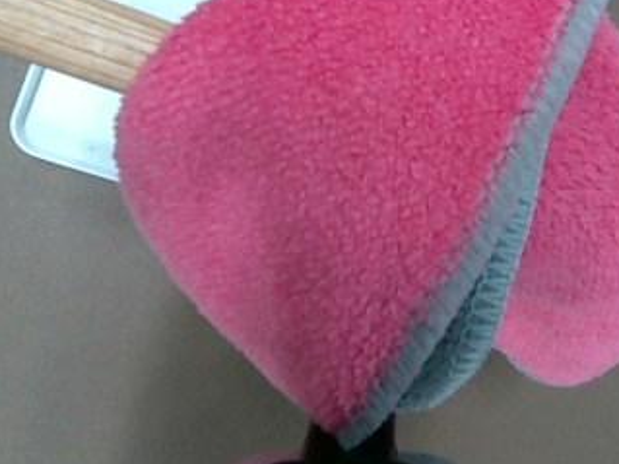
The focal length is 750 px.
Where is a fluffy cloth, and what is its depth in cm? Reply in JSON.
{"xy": [340, 165], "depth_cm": 12.3}
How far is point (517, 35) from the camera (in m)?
0.130
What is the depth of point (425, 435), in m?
0.283
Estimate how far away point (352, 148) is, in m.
0.123
